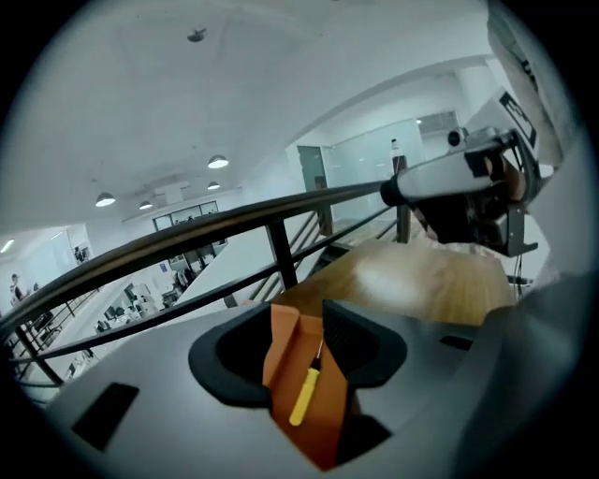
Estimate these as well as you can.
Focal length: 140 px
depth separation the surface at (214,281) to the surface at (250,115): 4 ft
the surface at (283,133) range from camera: 8 ft
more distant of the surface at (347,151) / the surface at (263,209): the surface at (347,151)
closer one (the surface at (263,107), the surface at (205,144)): the surface at (263,107)
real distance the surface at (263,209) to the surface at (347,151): 14 ft
